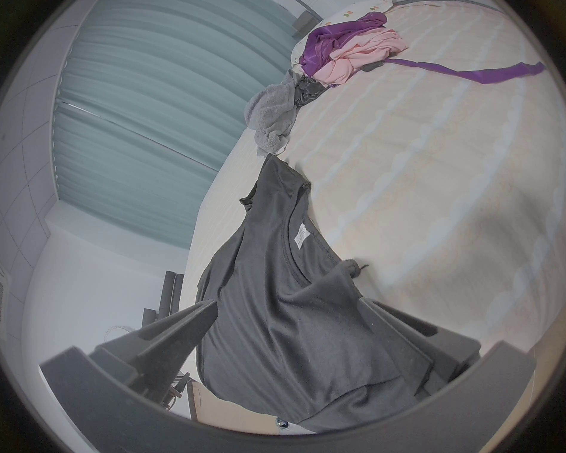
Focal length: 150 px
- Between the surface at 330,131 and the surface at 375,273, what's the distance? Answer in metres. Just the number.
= 0.241
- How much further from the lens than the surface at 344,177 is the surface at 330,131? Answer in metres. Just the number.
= 0.052
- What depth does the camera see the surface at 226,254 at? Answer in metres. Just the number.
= 0.385
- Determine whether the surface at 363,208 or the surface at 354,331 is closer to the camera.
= surface at 354,331
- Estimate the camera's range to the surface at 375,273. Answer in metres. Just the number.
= 0.124
